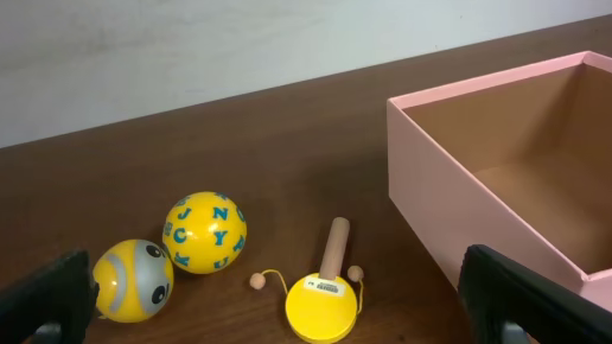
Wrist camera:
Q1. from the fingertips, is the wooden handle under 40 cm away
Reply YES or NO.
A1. YES

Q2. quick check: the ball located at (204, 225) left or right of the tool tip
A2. left

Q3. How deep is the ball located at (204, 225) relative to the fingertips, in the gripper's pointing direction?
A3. 15.2 cm

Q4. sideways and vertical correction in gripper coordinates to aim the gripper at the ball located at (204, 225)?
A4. 5.6 cm left; 11.4 cm down

